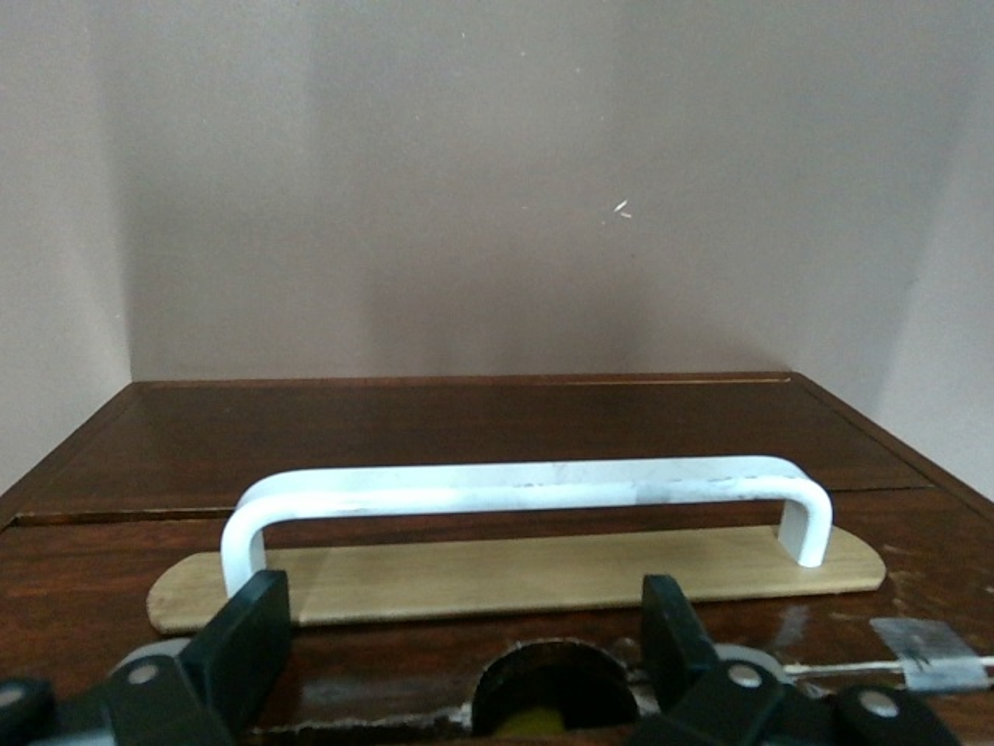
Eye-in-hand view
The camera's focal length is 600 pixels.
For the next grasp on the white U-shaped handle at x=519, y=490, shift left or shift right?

right

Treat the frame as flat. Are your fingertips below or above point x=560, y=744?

above

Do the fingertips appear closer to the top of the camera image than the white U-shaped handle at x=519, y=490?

no

